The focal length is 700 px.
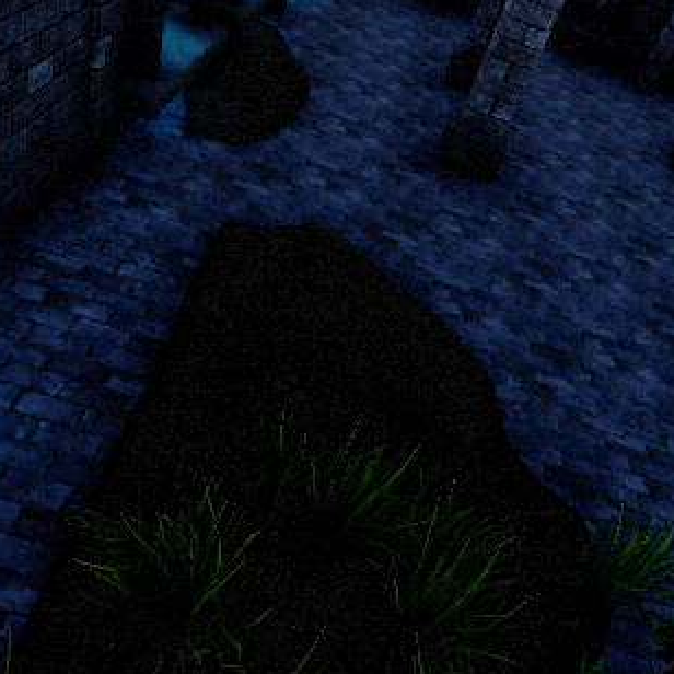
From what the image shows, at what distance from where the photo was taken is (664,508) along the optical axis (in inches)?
194

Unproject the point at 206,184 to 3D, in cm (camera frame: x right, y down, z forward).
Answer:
(-118, -137, 661)

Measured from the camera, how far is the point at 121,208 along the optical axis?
5.91 meters

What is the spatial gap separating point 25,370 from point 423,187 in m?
5.00

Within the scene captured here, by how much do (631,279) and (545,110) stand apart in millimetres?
4943

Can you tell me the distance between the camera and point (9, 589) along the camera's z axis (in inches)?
128

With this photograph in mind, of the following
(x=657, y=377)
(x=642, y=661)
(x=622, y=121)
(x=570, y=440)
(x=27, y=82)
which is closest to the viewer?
(x=642, y=661)

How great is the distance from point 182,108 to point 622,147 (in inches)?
284

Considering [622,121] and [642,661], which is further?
[622,121]

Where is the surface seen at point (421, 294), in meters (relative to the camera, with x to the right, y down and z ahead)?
(0.76, -0.36, 6.21)

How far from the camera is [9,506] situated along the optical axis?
3576 mm

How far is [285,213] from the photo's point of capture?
21.7ft

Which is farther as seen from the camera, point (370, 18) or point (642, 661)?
point (370, 18)

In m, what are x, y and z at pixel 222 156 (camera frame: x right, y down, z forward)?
(-1.12, -1.76, 7.12)

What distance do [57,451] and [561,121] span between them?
996cm

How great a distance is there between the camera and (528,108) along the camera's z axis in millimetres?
11384

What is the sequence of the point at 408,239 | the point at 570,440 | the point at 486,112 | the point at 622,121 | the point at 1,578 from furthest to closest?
the point at 622,121, the point at 486,112, the point at 408,239, the point at 570,440, the point at 1,578

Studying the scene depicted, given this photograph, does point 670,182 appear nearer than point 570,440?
No

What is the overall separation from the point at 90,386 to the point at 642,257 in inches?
258

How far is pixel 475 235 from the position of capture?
7.41 meters

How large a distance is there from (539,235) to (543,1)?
7.80 feet

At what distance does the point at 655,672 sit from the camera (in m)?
3.83

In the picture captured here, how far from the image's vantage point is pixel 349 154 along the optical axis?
8.03 m
